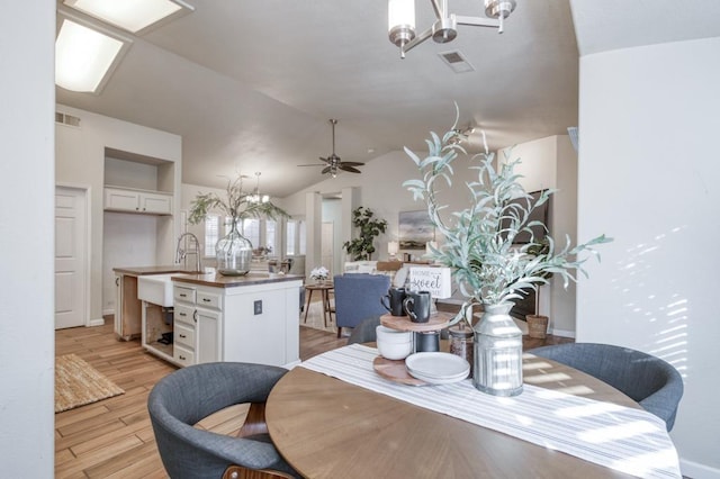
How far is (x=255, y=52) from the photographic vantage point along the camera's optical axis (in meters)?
3.30

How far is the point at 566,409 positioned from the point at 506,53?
2.72m

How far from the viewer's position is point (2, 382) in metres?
1.23

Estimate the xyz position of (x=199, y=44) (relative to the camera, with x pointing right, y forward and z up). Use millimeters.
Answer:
(-1558, 3350, 1897)

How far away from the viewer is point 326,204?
1159cm

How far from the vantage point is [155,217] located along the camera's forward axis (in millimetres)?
6301

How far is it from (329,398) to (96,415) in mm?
2392

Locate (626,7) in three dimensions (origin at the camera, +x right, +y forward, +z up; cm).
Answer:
(129, 167, 113)

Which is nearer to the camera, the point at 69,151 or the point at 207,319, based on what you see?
the point at 207,319

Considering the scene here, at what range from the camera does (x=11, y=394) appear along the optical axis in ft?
4.10

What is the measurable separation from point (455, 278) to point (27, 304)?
1557 mm

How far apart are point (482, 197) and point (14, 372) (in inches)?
69.2

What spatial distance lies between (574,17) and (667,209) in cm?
114

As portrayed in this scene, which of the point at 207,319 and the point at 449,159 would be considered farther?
the point at 207,319

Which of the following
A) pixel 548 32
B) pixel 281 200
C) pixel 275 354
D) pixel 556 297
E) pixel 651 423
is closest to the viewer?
pixel 651 423

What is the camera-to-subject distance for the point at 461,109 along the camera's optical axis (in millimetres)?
4035

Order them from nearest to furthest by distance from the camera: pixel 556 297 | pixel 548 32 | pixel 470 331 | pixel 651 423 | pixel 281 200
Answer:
pixel 651 423 → pixel 470 331 → pixel 548 32 → pixel 556 297 → pixel 281 200

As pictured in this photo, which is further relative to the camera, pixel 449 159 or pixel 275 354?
pixel 275 354

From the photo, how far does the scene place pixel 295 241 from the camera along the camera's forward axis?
10.5 meters

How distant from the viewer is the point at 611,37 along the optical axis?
1891 millimetres

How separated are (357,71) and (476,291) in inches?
123

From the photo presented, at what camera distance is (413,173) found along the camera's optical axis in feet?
26.6

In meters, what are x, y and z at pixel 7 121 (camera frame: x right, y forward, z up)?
(-1.27, 1.24, 0.42)
